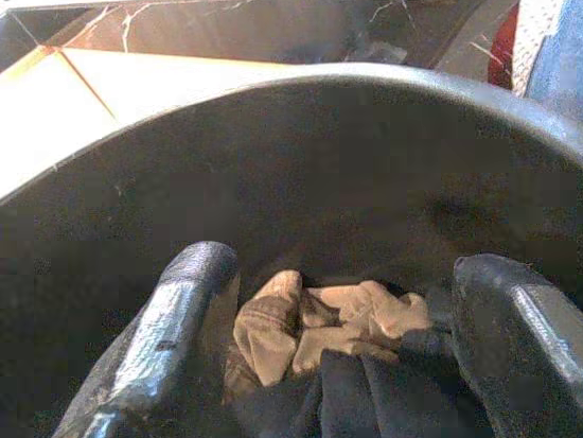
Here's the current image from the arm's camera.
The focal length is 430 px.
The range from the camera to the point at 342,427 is 17 cm.
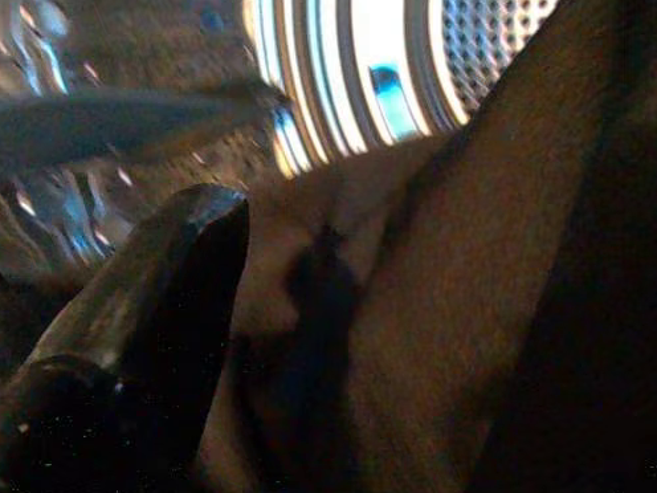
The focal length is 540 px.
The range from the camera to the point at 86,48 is 33 cm.
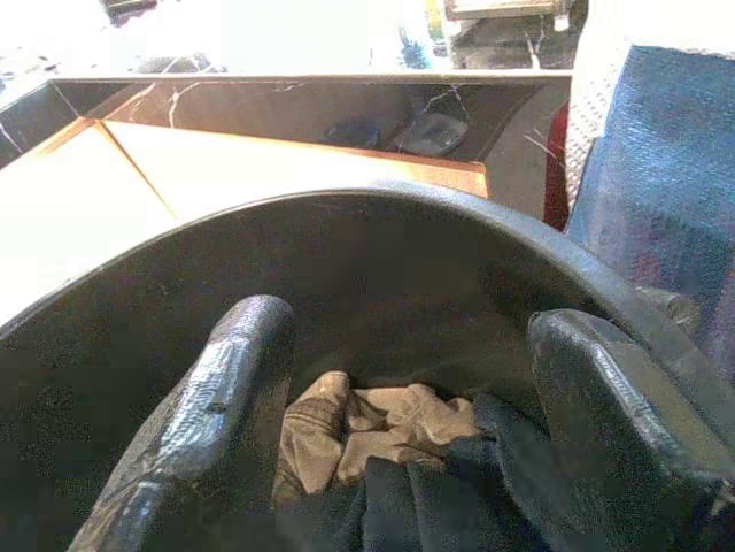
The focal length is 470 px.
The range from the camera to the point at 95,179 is 102 cm.
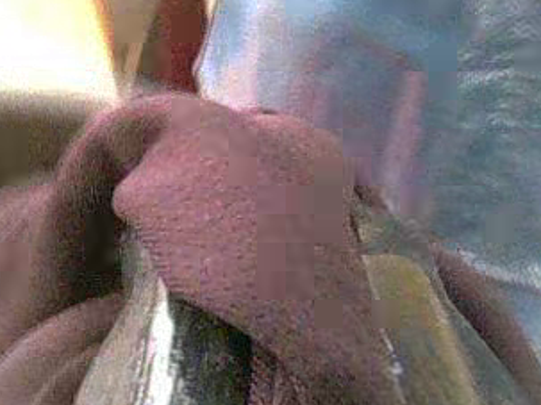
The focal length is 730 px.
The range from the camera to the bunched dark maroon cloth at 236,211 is 7 cm.
